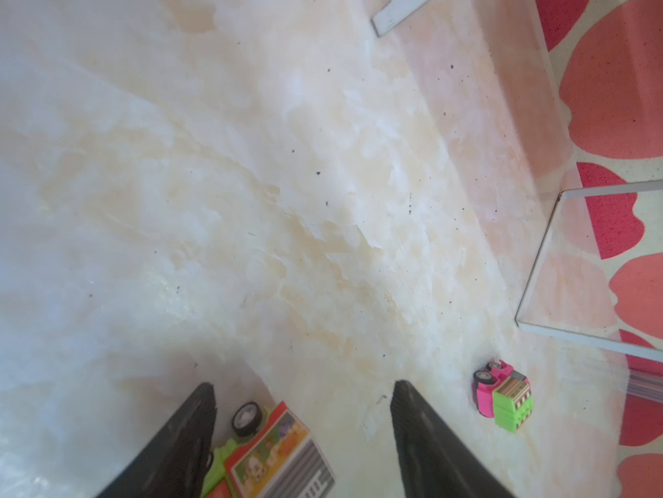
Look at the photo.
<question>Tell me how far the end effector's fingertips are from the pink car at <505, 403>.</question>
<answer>197 millimeters.</answer>
